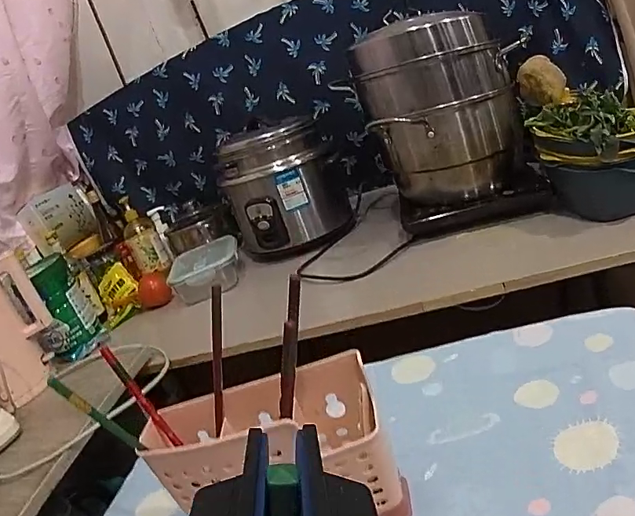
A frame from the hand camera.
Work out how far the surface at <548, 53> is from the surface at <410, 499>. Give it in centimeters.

Approx. 100 cm.

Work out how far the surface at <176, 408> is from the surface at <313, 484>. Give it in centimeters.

Approx. 33 cm.

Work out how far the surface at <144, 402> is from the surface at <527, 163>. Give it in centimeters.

Approx. 78 cm.

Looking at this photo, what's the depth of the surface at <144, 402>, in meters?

Approx. 0.38 m.

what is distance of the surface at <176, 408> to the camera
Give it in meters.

Approx. 0.39 m.

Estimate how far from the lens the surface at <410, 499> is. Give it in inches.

Approx. 15 in.

